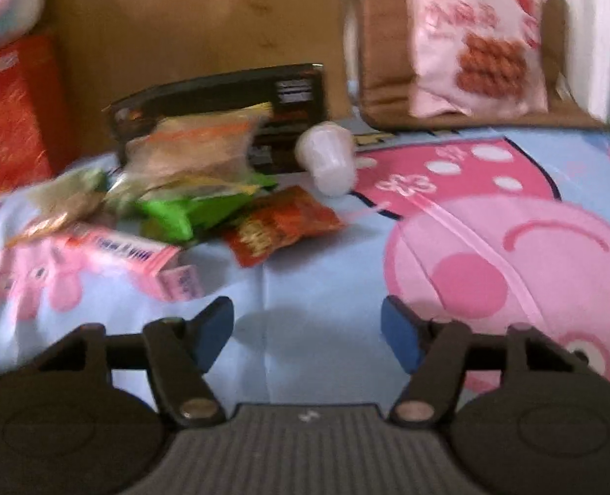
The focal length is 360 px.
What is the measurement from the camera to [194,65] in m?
0.429

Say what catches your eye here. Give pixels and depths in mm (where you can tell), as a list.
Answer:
- large pink snack bag [472,30]: 332 mm
- orange clear bag [197,143]
- blue pig-print sheet [512,246]: 188 mm
- white cup [328,158]: 246 mm
- long pink box [128,256]: 184 mm
- green packet [177,211]: 205 mm

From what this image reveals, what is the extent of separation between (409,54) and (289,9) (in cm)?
17.0

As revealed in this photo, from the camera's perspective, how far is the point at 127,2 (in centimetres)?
36.1

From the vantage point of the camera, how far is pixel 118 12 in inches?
14.46

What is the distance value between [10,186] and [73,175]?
0.771 ft

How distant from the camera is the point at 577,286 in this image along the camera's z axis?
154 millimetres

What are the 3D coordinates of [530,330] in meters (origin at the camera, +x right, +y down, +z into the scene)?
(0.059, 0.023, 0.081)

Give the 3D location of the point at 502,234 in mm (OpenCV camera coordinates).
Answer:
(119, -6, 198)

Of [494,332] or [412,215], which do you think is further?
[412,215]

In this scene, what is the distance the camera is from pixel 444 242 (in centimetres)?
19.9

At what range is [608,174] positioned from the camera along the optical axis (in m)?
0.245

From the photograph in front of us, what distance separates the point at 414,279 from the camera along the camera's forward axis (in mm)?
178

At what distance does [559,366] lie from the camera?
0.218ft

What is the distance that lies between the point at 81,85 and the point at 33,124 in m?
0.110

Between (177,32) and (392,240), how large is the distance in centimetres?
40.0

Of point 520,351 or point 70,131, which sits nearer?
point 520,351

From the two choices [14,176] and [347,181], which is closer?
[347,181]
